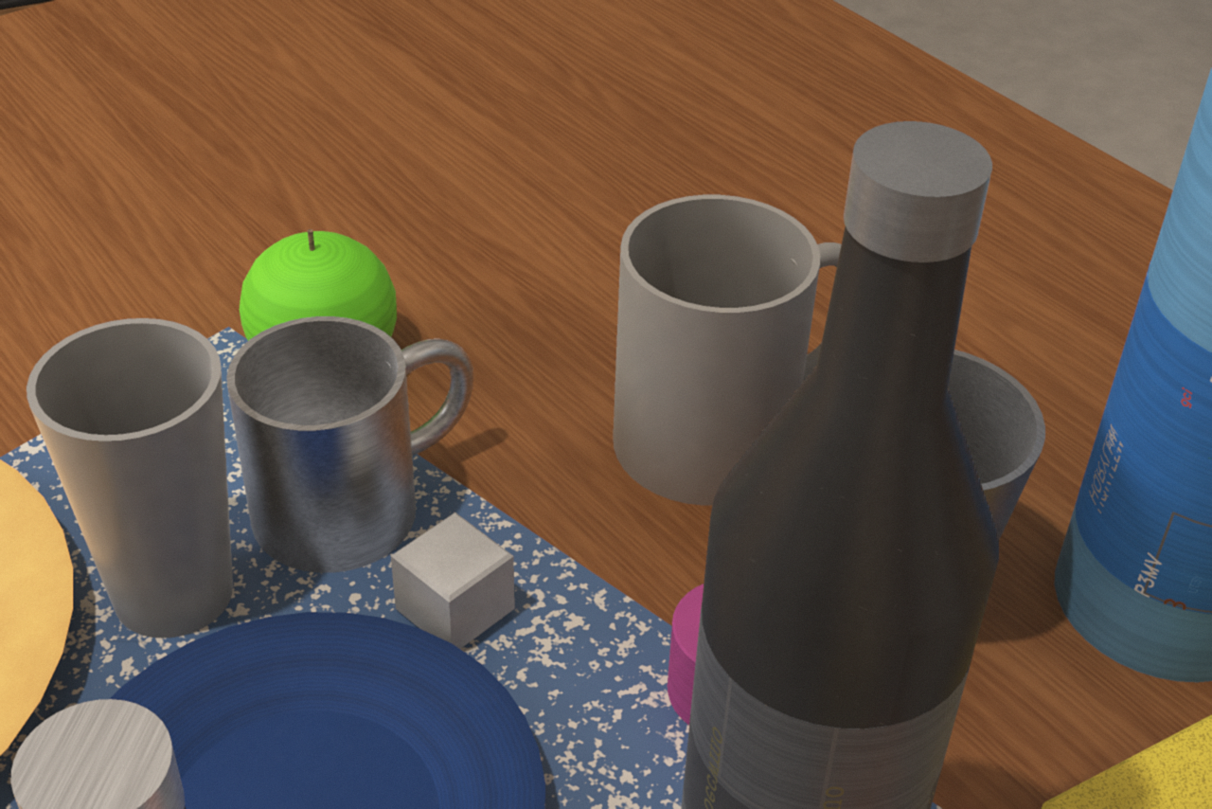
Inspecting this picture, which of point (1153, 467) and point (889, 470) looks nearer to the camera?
point (889, 470)

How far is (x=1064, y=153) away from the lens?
2.992 ft

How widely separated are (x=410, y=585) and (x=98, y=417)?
13.5 centimetres

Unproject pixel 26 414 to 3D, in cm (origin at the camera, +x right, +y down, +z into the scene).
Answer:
(-26.2, 0.4, 72.4)

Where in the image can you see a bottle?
[855, 521]

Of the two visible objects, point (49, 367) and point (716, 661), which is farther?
point (49, 367)

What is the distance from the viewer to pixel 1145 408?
569 millimetres

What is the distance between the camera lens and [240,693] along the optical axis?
59.8cm

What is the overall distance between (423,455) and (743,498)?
0.324 metres

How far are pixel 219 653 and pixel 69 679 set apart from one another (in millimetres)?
61

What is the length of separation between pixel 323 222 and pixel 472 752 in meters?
0.359

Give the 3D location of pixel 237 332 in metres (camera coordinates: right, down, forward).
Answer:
(-0.178, -0.035, 0.772)

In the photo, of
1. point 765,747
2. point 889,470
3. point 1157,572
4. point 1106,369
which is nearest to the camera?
point 889,470

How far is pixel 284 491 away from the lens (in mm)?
628

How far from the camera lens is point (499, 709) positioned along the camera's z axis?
587 millimetres

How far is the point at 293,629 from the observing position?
2.011 feet

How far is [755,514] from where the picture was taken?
403mm

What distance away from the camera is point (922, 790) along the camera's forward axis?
1.493 feet

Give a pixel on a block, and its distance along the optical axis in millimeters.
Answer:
[454, 581], 610 millimeters
